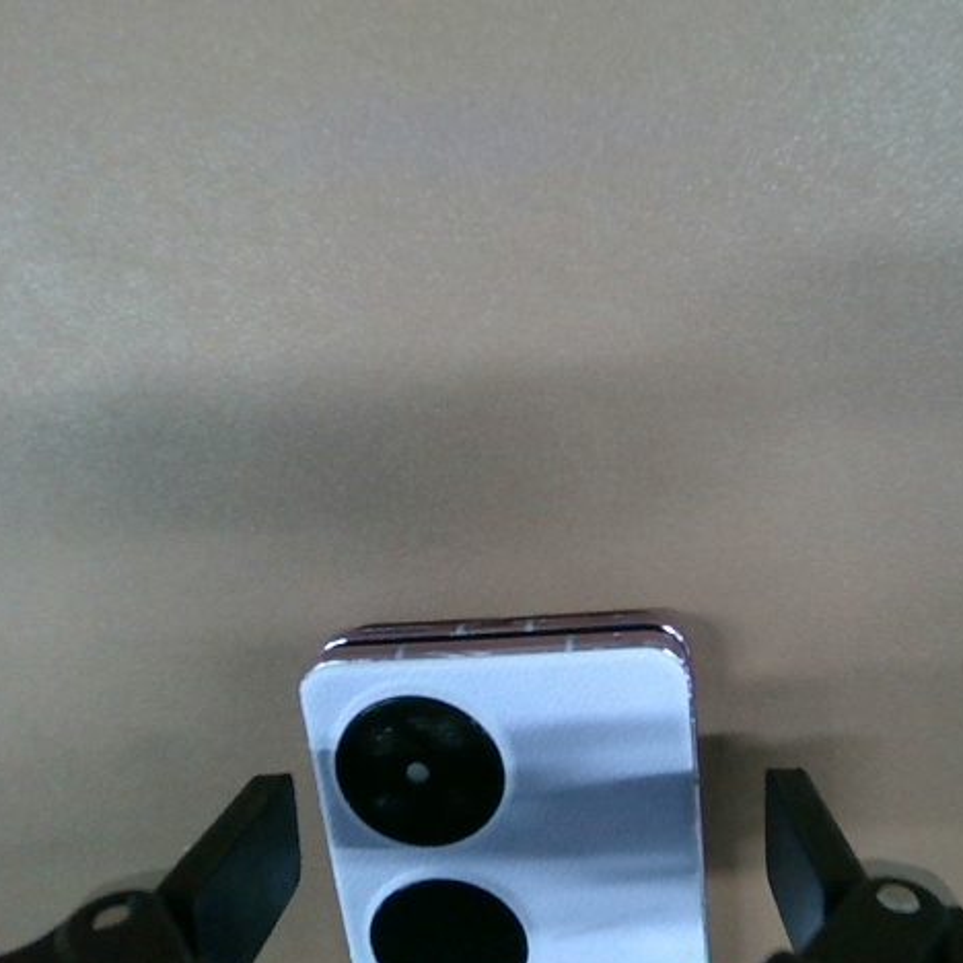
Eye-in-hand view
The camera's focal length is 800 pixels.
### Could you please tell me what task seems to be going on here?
The gripper seems to be getting ready to grasp the object between its open jaws.

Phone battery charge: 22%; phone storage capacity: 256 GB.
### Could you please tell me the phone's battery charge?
22%

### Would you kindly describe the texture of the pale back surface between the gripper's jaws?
It has a finely grained, leather-like texture.

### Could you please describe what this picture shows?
A pale folded phone with two round black circles on its back lies on a brownish surface between the two dark jaws of a gripper.

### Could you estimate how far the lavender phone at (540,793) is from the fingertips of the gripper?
21 millimetres

